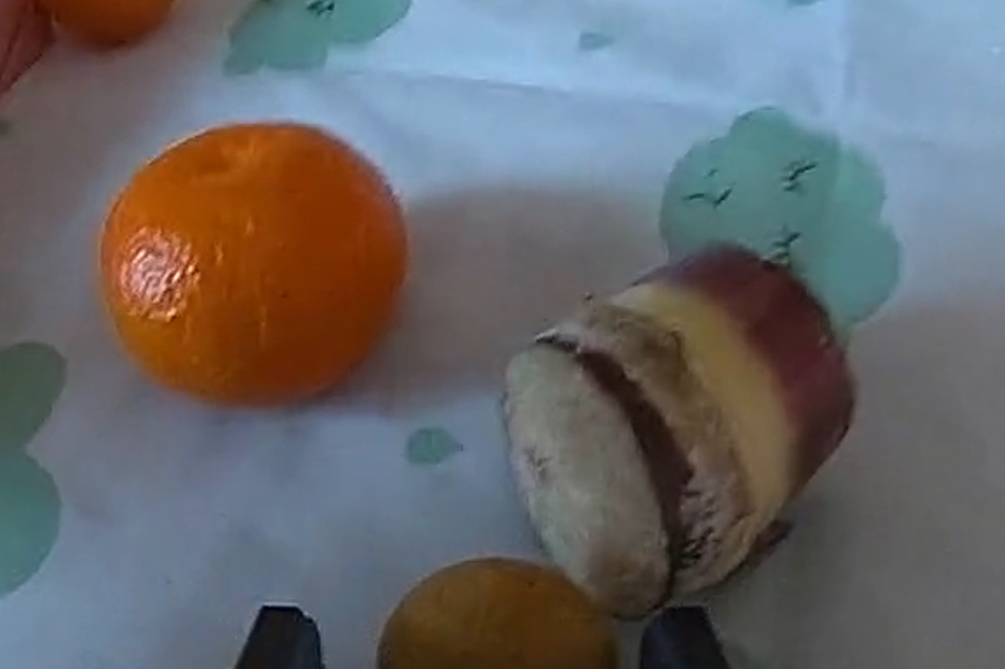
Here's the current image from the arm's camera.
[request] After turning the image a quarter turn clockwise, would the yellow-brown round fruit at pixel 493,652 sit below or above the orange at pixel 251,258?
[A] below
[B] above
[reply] A
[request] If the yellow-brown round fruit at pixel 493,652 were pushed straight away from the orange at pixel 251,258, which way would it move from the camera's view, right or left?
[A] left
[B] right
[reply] B
